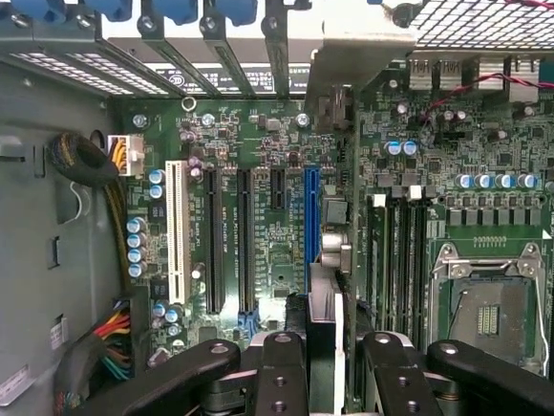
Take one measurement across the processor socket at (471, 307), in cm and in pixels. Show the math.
Physical span: about 7.3 cm
Edge pixels: (429, 307), (543, 307)
Span in the image = 543 - 429 = 114 px
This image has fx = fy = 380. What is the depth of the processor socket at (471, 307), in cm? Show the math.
Distance = focal length * physical span / span in the image = 380 * 7.3 / 114 = 24.3 cm
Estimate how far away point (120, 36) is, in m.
0.126
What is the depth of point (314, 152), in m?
0.235
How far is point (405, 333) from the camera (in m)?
0.240
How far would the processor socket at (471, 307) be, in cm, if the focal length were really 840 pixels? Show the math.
Distance = focal length * physical span / span in the image = 840 * 7.3 / 114 = 53.8 cm
